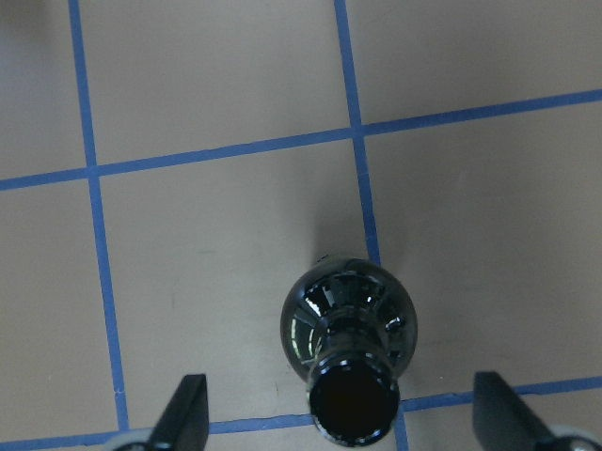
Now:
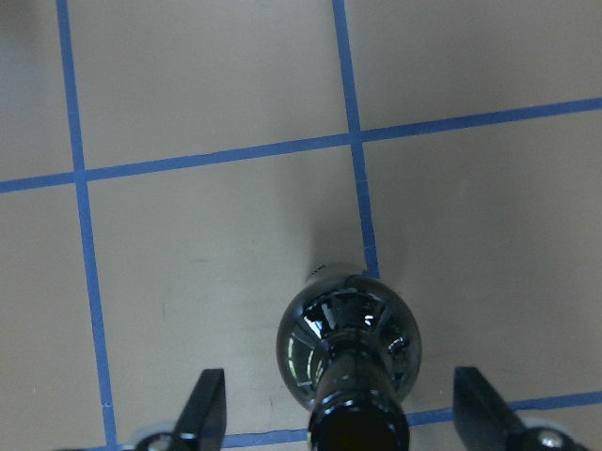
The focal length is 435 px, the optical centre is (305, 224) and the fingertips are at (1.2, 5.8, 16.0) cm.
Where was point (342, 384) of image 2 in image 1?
[338, 348]
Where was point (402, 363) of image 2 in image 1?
[398, 341]
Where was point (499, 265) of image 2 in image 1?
[498, 254]
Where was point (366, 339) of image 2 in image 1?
[364, 317]
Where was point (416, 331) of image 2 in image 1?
[413, 313]
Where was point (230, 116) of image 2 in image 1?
[236, 112]
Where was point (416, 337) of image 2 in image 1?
[412, 318]
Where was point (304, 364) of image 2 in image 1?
[305, 342]
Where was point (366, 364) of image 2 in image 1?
[363, 338]
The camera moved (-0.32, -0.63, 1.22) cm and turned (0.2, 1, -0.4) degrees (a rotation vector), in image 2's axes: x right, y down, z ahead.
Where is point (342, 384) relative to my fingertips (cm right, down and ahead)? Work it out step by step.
Same point in image 1: (338, 348)
Lens distortion: small
Corrected for the turn = (338, 348) rotated by (-0.2, -1, 0.4) degrees = (330, 350)
Shift in y = 350 - 384 = -34 px
Pixels from centre = 350 - 224 = 126 px
Depth = (focal length * move down - pixels from centre * move ahead) / shift = (435 * (-0.63) - 126 * 1.22) / (-34) = (-274.05 - 153.72) / (-34) = -427.77 / (-34) = 12.6 cm
Right of the camera = (x - centre x) * depth / focal length = (342 - 305) * 12.6 / 435 = 1.1 cm
Down from the camera = (y - centre y) * depth / focal length = (384 - 224) * 12.6 / 435 = 4.6 cm
Offset = (right, down, depth) - fingertips = (1.1, 4.6, 12.6) - (1.2, 5.8, 16.0) = (-0.1, -1.2, -3.4) cm
Between the fingers? maybe
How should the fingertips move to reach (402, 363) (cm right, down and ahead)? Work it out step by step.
Same point in image 1: (398, 341)
Lens distortion: small
Corrected for the turn = (398, 341) rotated by (-0.2, -1, 0.4) degrees = (389, 343)
Shift in y = 343 - 363 = -20 px
Pixels from centre = 343 - 224 = 119 px
Depth = (focal length * move down - pixels from centre * move ahead) / shift = (435 * (-0.63) - 119 * 1.22) / (-20) = (-274.05 - 145.18) / (-20) = -419.23 / (-20) = 21.0 cm
Right of the camera = (x - centre x) * depth / focal length = (402 - 305) * 21.0 / 435 = 4.7 cm
Down from the camera = (y - centre y) * depth / focal length = (363 - 224) * 21.0 / 435 = 6.7 cm
Offset = (right, down, depth) - fingertips = (4.7, 6.7, 21.0) - (1.2, 5.8, 16.0) = (3.5, 0.9, 5.0) cm
Between the fingers? no
